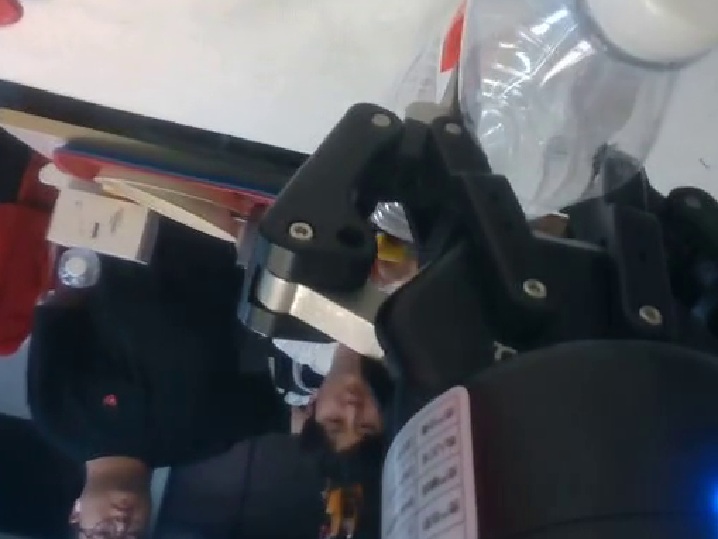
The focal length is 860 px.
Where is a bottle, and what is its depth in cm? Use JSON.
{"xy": [78, 265], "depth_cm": 165.6}
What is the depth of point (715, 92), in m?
0.34
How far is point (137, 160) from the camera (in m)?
1.24
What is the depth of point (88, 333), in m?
1.76
